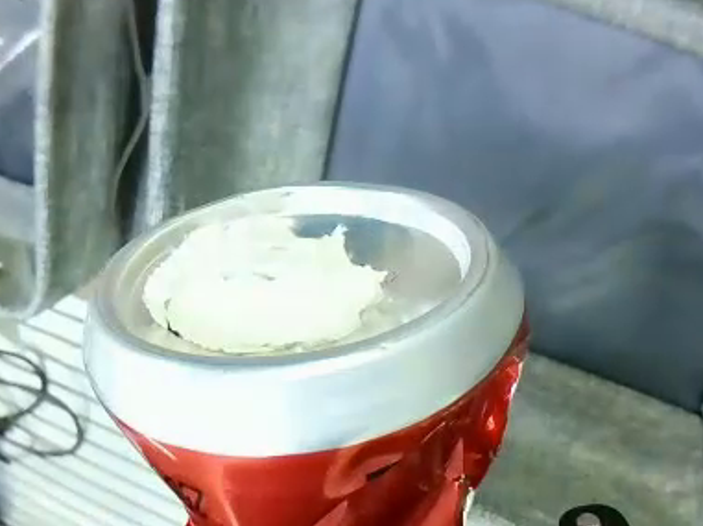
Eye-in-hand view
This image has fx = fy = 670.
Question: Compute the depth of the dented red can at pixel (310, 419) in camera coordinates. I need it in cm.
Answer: That's 8 cm.

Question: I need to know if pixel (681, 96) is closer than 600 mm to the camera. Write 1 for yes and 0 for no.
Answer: 1

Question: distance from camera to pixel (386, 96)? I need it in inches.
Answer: I'd say 12 in.

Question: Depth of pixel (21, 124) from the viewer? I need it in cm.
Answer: 37 cm or so.

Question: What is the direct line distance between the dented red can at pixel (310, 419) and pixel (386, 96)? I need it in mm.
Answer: 243 mm

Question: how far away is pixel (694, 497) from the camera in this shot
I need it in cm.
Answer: Looks like 28 cm.

